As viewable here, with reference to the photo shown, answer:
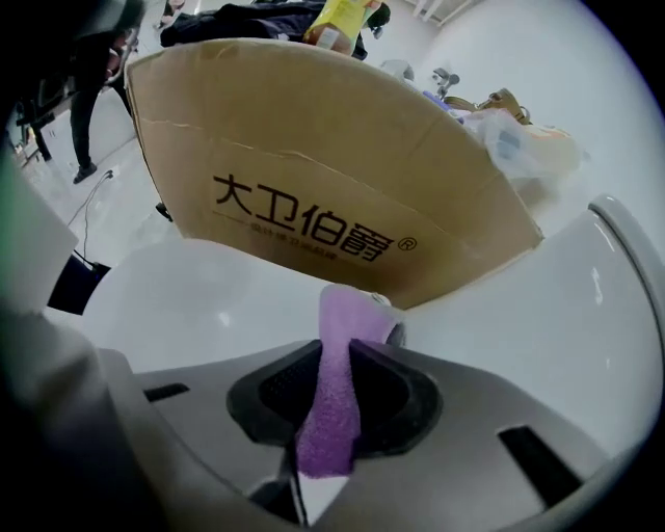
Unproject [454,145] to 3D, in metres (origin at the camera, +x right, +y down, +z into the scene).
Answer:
(0.135, -0.135, 0.125)

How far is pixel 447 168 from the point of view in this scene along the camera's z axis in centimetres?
15.0

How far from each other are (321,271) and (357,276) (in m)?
0.09

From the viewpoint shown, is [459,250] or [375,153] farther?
[459,250]

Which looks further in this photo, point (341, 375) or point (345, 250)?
point (345, 250)

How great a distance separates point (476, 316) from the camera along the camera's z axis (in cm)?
12.9

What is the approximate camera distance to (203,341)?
139 mm

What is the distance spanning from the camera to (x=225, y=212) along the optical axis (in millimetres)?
272

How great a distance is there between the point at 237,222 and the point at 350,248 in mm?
241

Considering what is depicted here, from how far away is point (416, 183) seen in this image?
0.583 ft

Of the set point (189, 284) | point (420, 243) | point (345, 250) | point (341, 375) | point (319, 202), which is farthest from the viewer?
point (345, 250)

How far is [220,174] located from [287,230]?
153mm

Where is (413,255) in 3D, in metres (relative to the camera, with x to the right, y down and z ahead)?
(0.154, -0.021, 0.290)

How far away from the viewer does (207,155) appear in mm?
177

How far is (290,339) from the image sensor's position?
0.561 feet

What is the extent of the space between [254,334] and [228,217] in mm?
252

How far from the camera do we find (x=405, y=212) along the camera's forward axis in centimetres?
21.8

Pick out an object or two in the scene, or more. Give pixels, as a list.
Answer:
- purple cloth (330,410)
